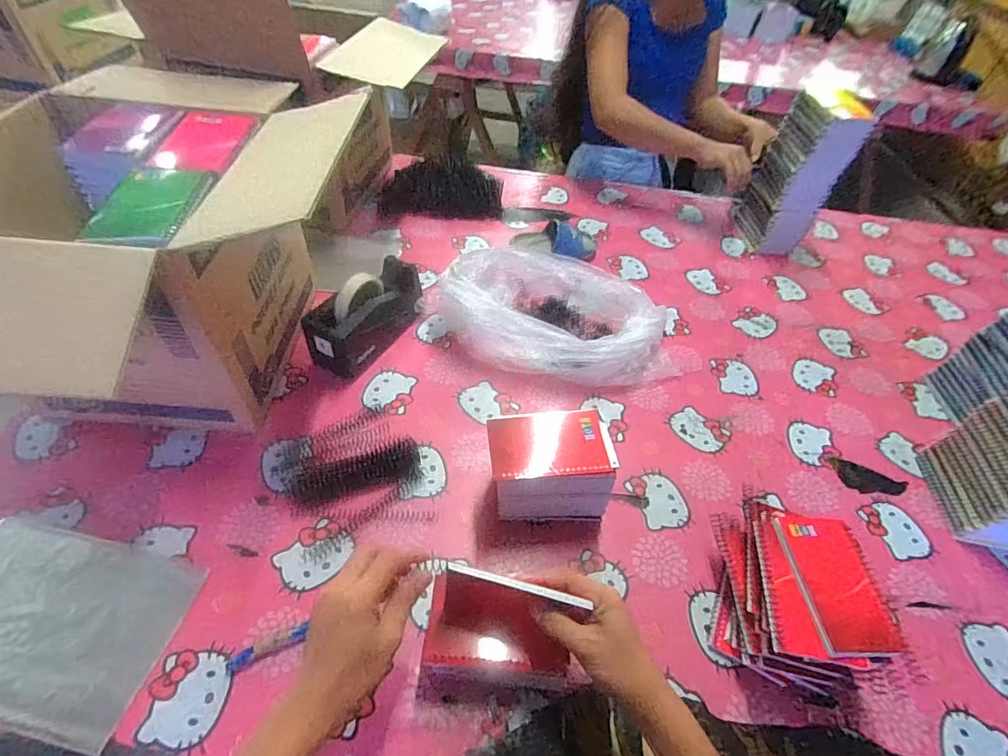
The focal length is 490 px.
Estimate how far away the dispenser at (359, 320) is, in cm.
75.6
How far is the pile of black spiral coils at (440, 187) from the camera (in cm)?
108.1
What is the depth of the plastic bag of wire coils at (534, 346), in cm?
80.5
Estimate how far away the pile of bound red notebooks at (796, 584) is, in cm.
52.9
